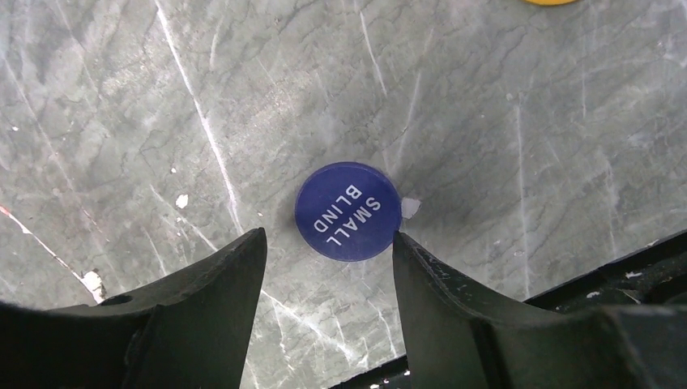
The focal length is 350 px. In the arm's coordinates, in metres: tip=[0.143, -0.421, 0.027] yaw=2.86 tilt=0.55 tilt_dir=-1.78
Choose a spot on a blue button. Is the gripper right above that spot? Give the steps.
Blue button: at (347, 202)
Where the gripper would land: (330, 228)
Offset right in the picture: about 0.008 m
Offset up in the picture: about 0.013 m
Picture right, in the arm's axes = (cos(yaw), sin(yaw)) = (cos(2.86), sin(2.86)) = (-0.961, 0.278)
Picture up, in the arm's axes = (-sin(yaw), cos(yaw)) = (-0.278, -0.961)
Move = offset right * picture right + offset up * picture up = 0.008 * (-0.961, 0.278) + 0.013 * (-0.278, -0.961) = (-0.011, -0.010) m
Target = tip + move = (0.143, -0.421) + (-0.011, -0.010) = (0.132, -0.431) m
Length of the move = sqrt((-0.011)^2 + (-0.010)^2) = 0.015 m
Lined up (within 0.02 m)? 0.015 < 0.02, so yes
